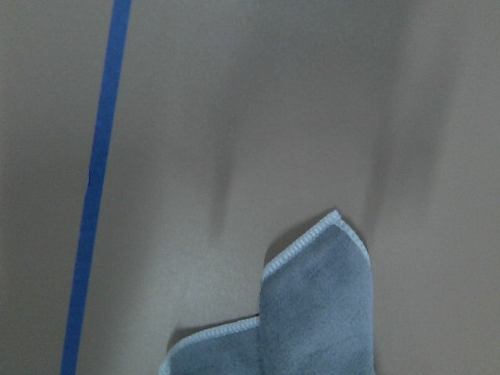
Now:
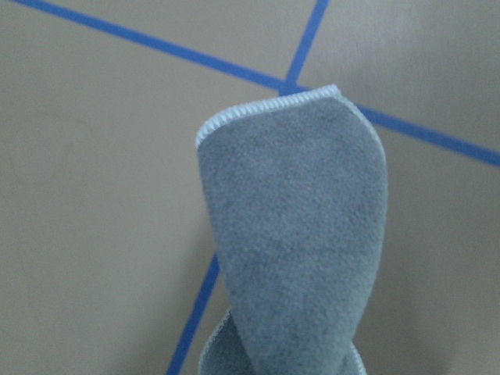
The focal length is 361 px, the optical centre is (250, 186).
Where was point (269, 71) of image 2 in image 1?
out of view
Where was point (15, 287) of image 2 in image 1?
out of view
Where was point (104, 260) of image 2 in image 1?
out of view
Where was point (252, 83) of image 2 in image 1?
out of view
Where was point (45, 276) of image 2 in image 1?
out of view
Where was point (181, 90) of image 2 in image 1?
out of view
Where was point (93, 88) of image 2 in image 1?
out of view
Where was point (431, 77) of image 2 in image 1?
out of view
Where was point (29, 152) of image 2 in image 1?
out of view
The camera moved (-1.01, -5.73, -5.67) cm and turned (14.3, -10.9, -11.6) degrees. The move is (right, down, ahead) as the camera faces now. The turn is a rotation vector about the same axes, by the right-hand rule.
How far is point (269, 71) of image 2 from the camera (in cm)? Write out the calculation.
In image 1: out of view, so can't triangulate
Depth ~ 30.0 cm
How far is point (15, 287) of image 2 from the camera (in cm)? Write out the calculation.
In image 1: out of view, so can't triangulate
Depth ~ 32.0 cm
